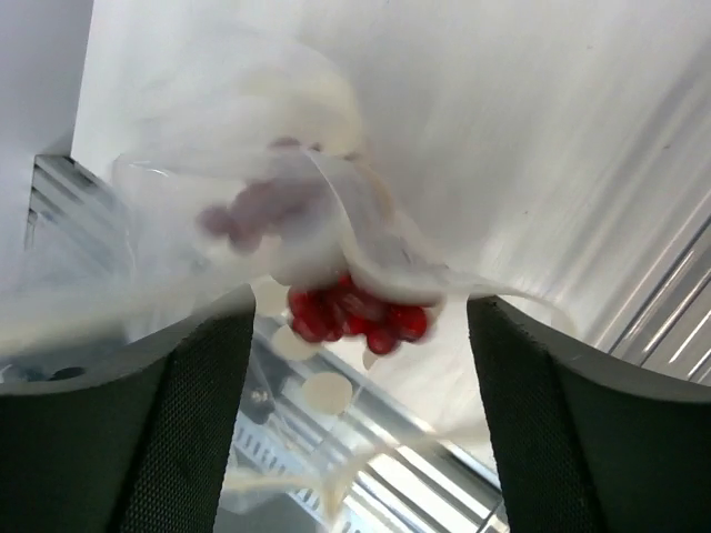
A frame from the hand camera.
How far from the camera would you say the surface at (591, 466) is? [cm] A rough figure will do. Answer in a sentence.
In this image, the depth of the surface at (591, 466) is roughly 7 centimetres.

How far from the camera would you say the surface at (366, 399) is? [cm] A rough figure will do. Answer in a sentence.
In this image, the depth of the surface at (366, 399) is roughly 35 centimetres.

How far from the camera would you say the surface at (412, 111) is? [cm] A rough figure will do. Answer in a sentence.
In this image, the depth of the surface at (412, 111) is roughly 30 centimetres.

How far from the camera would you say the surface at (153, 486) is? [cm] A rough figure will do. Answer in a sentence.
In this image, the depth of the surface at (153, 486) is roughly 8 centimetres.

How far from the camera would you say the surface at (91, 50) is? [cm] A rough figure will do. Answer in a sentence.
In this image, the depth of the surface at (91, 50) is roughly 46 centimetres.

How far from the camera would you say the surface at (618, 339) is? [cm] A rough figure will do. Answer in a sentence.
In this image, the depth of the surface at (618, 339) is roughly 26 centimetres.

